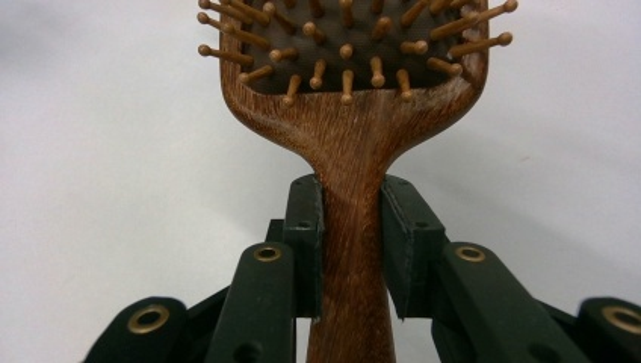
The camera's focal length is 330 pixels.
Is the separation between the spot at pixel (238,201) and the camera under 9.8 cm?
Answer:
No
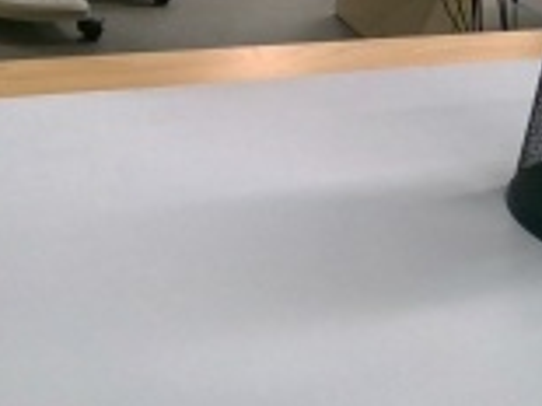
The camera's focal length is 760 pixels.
Is the separation between the spot at pixel (477,215) and the camera under 61 cm?
Answer:
Yes
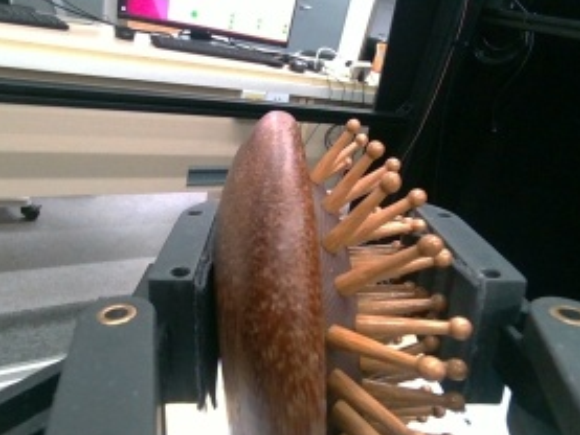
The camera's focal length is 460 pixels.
Is the separation between the spot at pixel (137,141) and the camera under 50 cm?
Answer:
No
